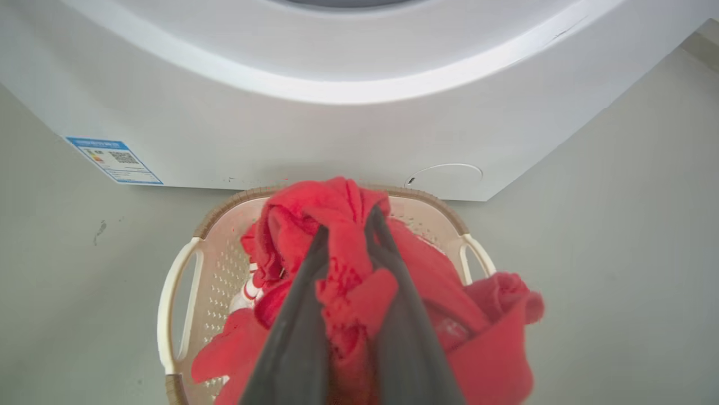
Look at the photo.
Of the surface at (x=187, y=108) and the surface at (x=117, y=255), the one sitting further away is the surface at (x=117, y=255).
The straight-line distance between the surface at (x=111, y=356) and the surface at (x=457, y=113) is twenty-one inches.
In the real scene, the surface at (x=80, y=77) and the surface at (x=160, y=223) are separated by ten inches, point to point.
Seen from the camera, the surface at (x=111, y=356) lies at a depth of fourteen inches.
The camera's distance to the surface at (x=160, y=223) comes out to seventeen inches.
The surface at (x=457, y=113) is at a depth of twelve inches.
